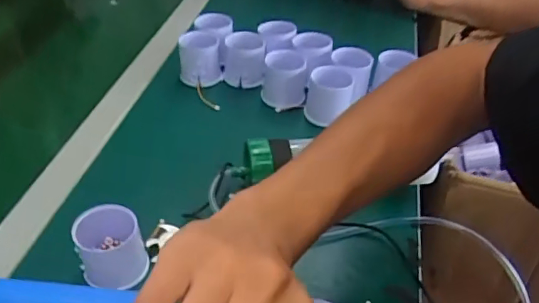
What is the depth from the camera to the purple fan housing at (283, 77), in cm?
62.1
